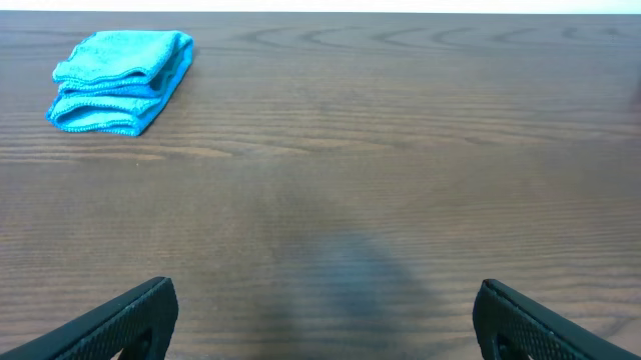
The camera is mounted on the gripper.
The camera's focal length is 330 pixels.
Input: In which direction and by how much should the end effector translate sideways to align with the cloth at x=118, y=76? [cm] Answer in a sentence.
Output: The left/right displacement of the cloth at x=118, y=76 relative to the tool tip is 19.5 cm to the left.
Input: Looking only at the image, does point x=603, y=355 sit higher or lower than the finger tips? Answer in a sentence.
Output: In the image, point x=603, y=355 appears lower than the finger tips.
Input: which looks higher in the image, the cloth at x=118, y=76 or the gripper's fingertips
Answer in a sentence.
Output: In the image, the cloth at x=118, y=76 appears higher than the gripper's fingertips.
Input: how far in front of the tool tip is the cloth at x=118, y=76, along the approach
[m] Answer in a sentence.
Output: The remaining forward travel before the fingers are even with the cloth at x=118, y=76 is 0.248 m.
